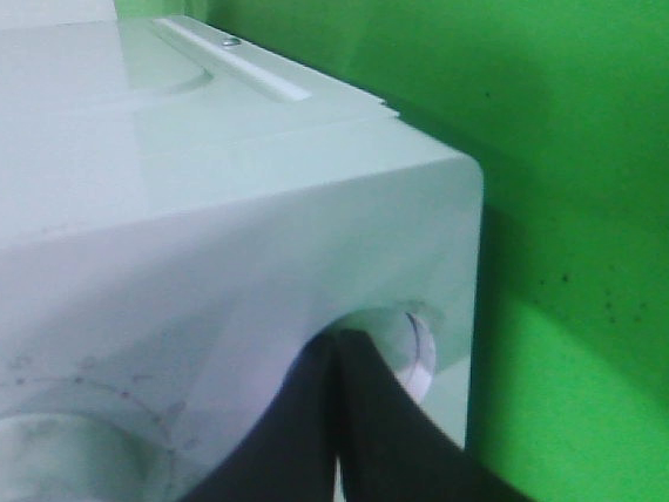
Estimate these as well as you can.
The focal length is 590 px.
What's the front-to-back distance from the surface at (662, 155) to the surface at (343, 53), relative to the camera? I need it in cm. Approximately 8.5 cm.
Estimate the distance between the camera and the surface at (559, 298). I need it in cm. Approximately 11.8 cm.
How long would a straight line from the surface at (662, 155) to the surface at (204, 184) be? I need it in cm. Approximately 7.3 cm.
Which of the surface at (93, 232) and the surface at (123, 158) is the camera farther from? The surface at (123, 158).
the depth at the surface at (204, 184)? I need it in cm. Approximately 10.1 cm.
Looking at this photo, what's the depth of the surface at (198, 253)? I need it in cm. Approximately 9.6 cm.
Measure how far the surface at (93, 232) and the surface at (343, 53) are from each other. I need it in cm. Approximately 11.2 cm.
